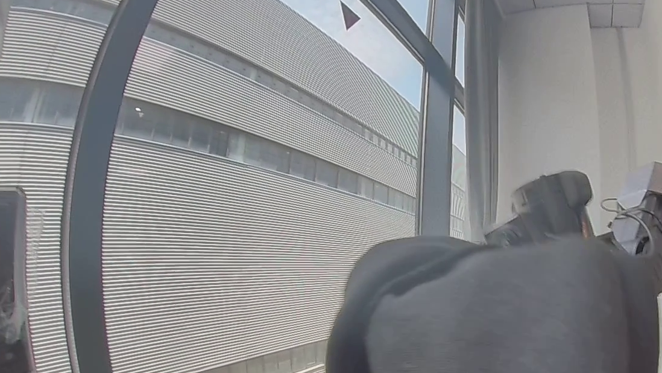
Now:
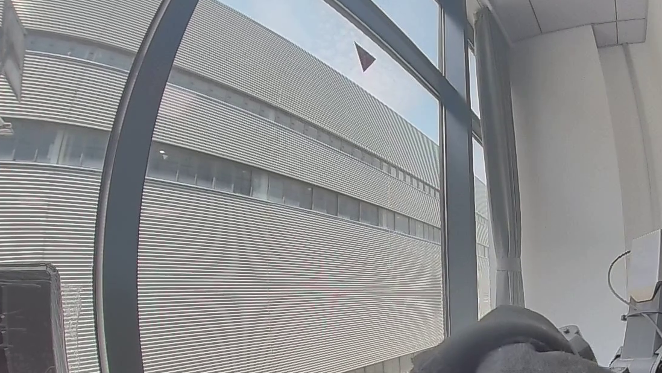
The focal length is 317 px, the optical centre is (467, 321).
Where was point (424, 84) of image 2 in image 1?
[410, 49]
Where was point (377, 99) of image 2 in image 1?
[361, 62]
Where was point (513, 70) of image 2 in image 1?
[503, 44]
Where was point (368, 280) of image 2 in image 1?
[343, 248]
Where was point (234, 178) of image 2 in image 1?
[211, 139]
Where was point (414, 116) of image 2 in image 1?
[398, 81]
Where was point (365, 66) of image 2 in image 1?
[349, 26]
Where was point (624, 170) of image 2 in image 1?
[608, 151]
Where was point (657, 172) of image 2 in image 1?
[641, 156]
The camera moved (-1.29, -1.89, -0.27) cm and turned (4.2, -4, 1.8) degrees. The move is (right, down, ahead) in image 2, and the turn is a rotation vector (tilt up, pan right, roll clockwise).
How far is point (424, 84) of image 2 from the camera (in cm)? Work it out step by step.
Same point in image 1: (410, 49)
Lens distortion: too large to triangulate
Depth by eye ~ 130.6 cm
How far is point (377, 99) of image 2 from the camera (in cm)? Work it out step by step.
Same point in image 1: (361, 62)
Lens distortion: too large to triangulate
Depth by eye ~ 106.9 cm
